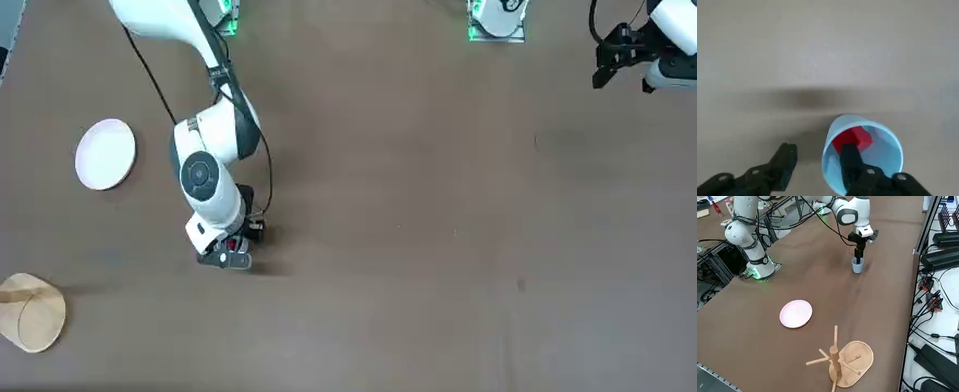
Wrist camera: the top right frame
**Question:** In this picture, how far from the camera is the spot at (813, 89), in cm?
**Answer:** 21.8 cm

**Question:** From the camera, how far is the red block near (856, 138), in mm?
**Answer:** 174 mm

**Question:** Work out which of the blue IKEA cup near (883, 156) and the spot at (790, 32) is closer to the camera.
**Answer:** the blue IKEA cup near (883, 156)

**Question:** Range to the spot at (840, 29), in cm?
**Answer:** 21.1 cm

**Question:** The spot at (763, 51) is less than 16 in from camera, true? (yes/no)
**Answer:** yes

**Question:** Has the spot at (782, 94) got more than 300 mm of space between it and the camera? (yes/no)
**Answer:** no

